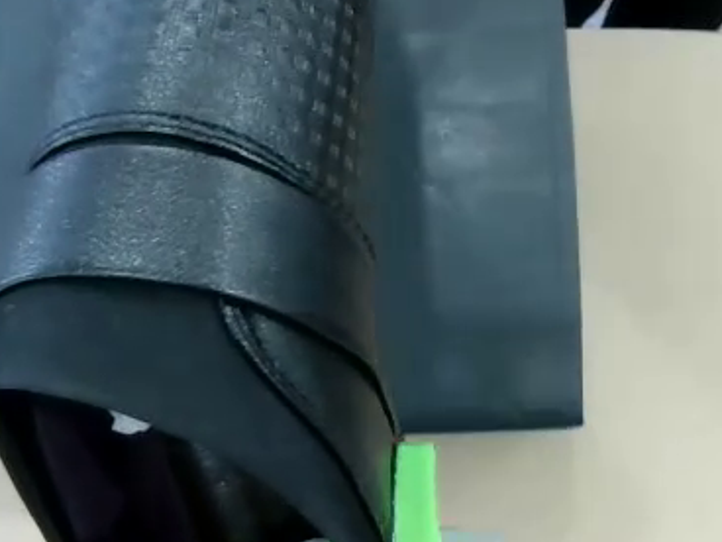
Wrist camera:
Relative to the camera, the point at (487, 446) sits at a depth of 36.0 centimeters.
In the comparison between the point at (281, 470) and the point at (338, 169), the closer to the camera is the point at (281, 470).
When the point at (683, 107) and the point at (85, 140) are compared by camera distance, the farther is the point at (683, 107).
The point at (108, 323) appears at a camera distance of 8.8 centimeters.
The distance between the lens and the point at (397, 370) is 30.9 centimeters.
